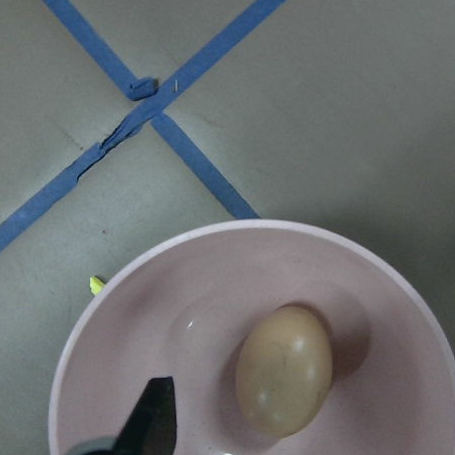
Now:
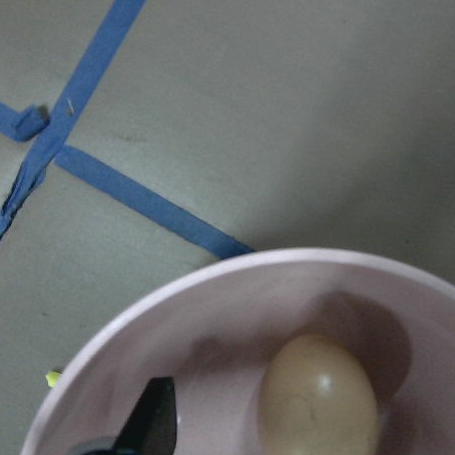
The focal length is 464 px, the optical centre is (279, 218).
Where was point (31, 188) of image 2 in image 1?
[127, 136]
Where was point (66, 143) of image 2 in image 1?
[163, 111]
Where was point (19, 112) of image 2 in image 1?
[138, 78]
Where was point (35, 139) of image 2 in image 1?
[142, 101]
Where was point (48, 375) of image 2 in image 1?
[92, 278]
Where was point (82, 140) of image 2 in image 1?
[176, 113]
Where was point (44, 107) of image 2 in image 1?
[157, 80]
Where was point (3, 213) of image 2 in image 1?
[100, 148]
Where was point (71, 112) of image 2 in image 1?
[175, 90]
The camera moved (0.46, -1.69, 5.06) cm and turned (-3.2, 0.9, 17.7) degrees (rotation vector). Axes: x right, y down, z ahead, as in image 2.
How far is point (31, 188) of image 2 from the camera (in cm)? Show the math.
In image 1: (127, 136)
Lens distortion: small
Corrected for the turn = (127, 136) rotated by (3.2, -0.9, -17.7) degrees = (96, 161)
Parallax in x = 96 - 31 = 65 px
Pixels from centre = 96 - 279 = -183 px
Depth = (focal length · move right - pixels from centre · move ahead) / parallax = (464 · 0.46 - (-183) · 5.06) / 65 = (213.44 - (-925.98)) / 65 = 1139.42 / 65 = 17.5 cm
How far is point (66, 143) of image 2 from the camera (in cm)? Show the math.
In image 1: (163, 111)
Lens distortion: small
Corrected for the turn = (163, 111) rotated by (3.2, -0.9, -17.7) degrees = (122, 126)
Parallax in x = 122 - 66 = 56 px
Pixels from centre = 122 - 279 = -157 px
Depth = (focal length · move right - pixels from centre · move ahead) / parallax = (464 · 0.46 - (-157) · 5.06) / 56 = (213.44 - (-794.42)) / 56 = 1007.86 / 56 = 18.0 cm
